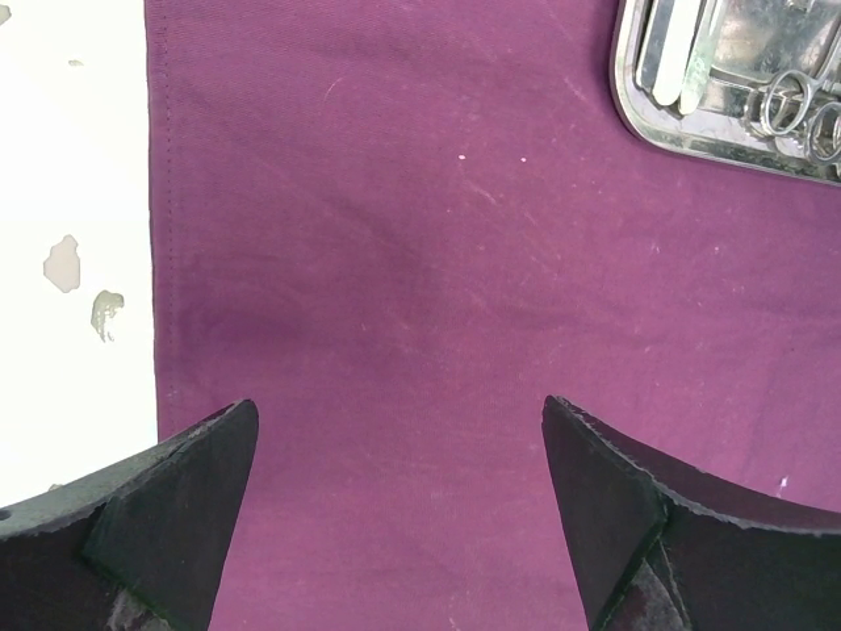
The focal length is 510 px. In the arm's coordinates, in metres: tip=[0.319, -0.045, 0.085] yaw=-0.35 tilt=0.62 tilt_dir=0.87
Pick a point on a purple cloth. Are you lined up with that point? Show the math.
Purple cloth: at (418, 233)
Spot straight below the gripper: (365, 335)
Gap right in the image ≈ 0.022 m
Gap up in the image ≈ 0.041 m
Image right, in the arm's axes = (cos(yaw), sin(yaw)) = (cos(-0.35), sin(-0.35)) = (0.939, -0.343)
Image up, in the arm's axes = (-sin(yaw), cos(yaw)) = (0.343, 0.939)
Move = gap right × image right + gap up × image up = 0.022 × (0.939, -0.343) + 0.041 × (0.343, 0.939) = (0.035, 0.031) m
Target = tip + move = (0.319, -0.045) + (0.035, 0.031) = (0.354, -0.014) m
Distance to move = √(0.035² + 0.031²) = 0.047 m
Lined up (within 0.02 m)? 0.047 ≥ 0.02, so no
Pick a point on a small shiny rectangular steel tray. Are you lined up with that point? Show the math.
Small shiny rectangular steel tray: at (760, 38)
Spot straight below the gripper: (365, 335)
Gap right in the image ≈ 0.176 m
Gap up in the image ≈ 0.125 m
Image right, in the arm's axes = (cos(yaw), sin(yaw)) = (cos(-0.35), sin(-0.35)) = (0.939, -0.343)
Image up, in the arm's axes = (-sin(yaw), cos(yaw)) = (0.343, 0.939)
Move = gap right × image right + gap up × image up = 0.176 × (0.939, -0.343) + 0.125 × (0.343, 0.939) = (0.208, 0.057) m
Target = tip + move = (0.319, -0.045) + (0.208, 0.057) = (0.527, 0.012) m
Distance to move = √(0.208² + 0.057²) = 0.216 m
Lined up (within 0.02 m)? 0.216 ≥ 0.02, so no
